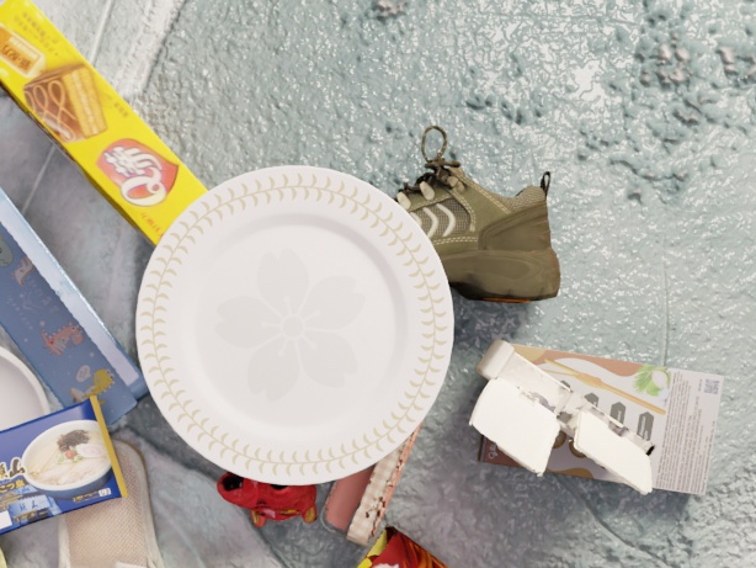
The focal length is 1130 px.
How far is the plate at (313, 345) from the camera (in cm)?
86.9
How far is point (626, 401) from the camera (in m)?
0.936
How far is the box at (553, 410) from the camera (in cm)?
84.8
